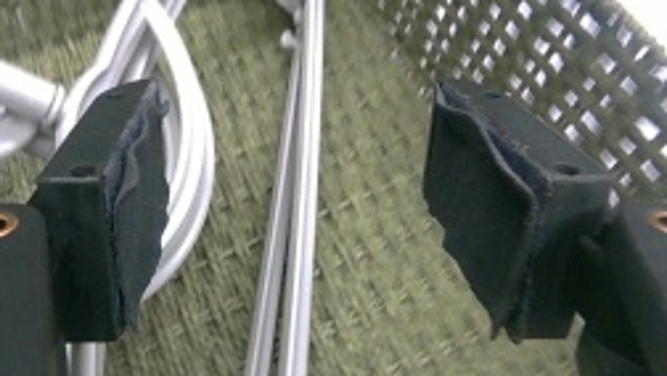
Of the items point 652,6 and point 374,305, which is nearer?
point 374,305

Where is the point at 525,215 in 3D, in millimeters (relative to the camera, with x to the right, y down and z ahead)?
(26, 4, 85)

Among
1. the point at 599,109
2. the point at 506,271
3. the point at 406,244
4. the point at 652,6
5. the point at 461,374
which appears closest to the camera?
the point at 506,271

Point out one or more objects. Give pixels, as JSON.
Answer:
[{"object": "grey plastic hangers", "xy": [191, 133]}]

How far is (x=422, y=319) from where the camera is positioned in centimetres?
26.4

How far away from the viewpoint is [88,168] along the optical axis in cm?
7.7

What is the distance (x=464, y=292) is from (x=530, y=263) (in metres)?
0.19

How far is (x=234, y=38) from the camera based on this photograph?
31.2 centimetres

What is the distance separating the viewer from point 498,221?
91mm

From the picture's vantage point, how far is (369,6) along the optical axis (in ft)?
1.10

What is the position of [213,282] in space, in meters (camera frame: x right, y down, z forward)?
(-0.054, 0.042, 0.254)

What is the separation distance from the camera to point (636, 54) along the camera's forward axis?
207 mm

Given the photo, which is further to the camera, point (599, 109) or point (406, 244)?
point (406, 244)

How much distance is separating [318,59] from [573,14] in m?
0.11

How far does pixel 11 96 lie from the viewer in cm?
15.8

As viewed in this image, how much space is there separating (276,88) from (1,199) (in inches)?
5.78

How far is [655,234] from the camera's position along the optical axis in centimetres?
7.7

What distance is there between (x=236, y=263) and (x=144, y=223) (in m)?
0.17
